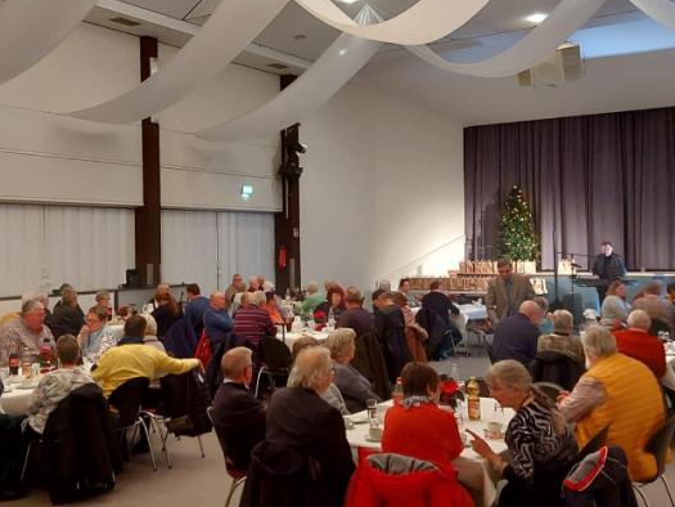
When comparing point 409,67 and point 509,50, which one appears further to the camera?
point 409,67

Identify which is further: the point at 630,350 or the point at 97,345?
the point at 97,345

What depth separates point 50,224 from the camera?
11.3m

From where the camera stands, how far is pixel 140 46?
12308 millimetres

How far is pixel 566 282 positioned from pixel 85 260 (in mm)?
8069

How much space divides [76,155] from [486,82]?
27.9ft

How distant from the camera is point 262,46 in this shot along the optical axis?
13.5 metres

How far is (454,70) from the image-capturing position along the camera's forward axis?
10474 mm

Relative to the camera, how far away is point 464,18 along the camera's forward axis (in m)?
6.99

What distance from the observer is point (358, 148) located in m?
16.6

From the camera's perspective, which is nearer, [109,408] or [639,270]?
[109,408]

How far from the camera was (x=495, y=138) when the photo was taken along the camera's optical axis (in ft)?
63.0

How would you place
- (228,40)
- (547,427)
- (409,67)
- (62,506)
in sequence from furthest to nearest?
(409,67) > (228,40) > (62,506) > (547,427)

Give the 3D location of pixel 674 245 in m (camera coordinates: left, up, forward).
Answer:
(-6.70, 0.17, 17.40)

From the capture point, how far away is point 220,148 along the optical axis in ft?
45.3

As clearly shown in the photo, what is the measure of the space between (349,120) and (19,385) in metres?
11.2

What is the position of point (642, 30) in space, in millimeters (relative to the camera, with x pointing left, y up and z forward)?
(-4932, 3619, 14131)

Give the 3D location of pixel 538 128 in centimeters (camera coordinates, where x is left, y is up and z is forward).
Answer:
(-433, 271, 1872)

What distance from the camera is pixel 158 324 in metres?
8.85

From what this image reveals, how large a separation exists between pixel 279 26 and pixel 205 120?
1.96 meters

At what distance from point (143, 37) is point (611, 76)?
861cm

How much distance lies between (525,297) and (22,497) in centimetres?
728

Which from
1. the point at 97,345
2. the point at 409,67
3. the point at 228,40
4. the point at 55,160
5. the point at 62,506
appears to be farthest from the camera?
the point at 409,67
